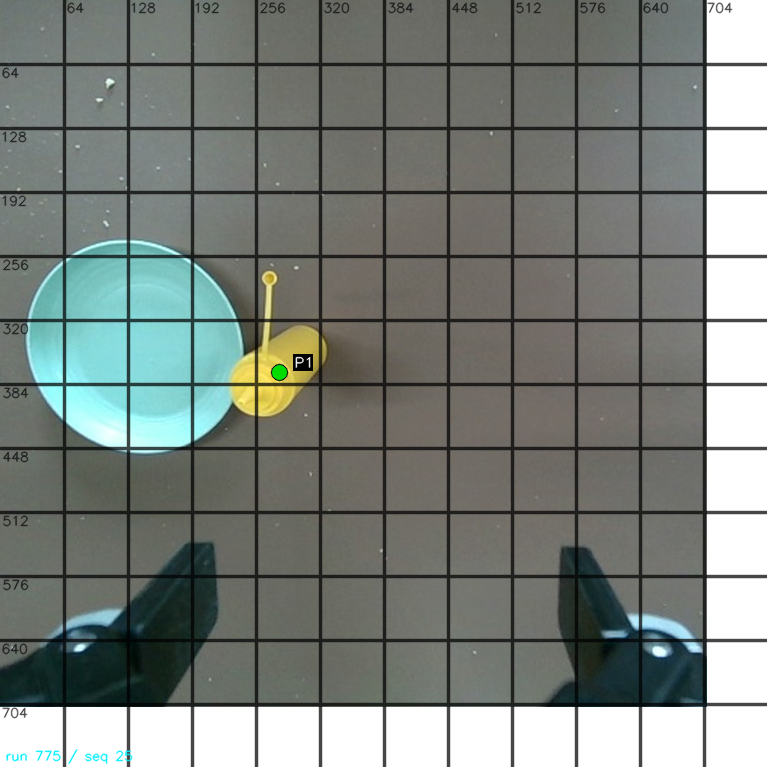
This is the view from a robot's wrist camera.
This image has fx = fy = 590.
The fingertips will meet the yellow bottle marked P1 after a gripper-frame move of 9 cm to the left, 1 cm up and 25 cm forward.
